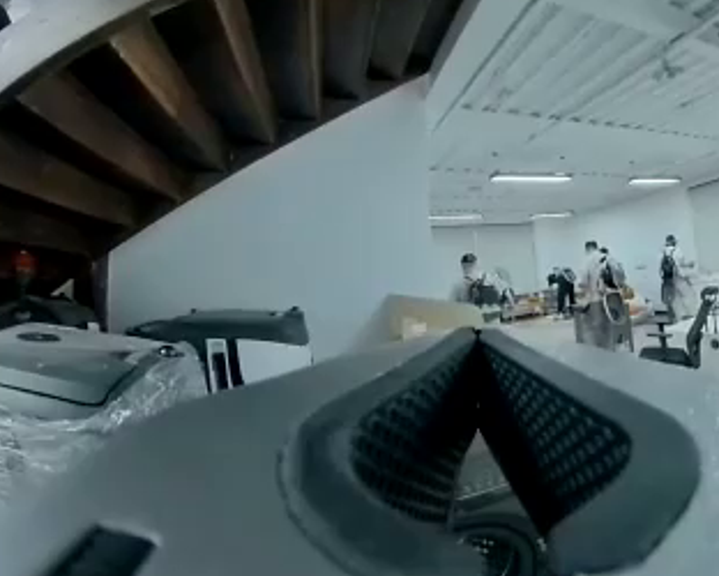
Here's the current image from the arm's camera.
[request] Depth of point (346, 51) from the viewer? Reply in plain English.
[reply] From the viewpoint of this photo, point (346, 51) is 1321 mm away.
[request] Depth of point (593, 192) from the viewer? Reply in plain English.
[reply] From the viewpoint of this photo, point (593, 192) is 4530 mm away.
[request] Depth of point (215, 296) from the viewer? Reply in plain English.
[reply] From the viewpoint of this photo, point (215, 296) is 1895 mm away.
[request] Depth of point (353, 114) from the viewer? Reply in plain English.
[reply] From the viewpoint of this photo, point (353, 114) is 1848 mm away.
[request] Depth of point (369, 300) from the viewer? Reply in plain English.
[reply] From the viewpoint of this photo, point (369, 300) is 2000 mm away.
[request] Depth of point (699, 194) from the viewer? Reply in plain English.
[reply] From the viewpoint of this photo, point (699, 194) is 3837 mm away.
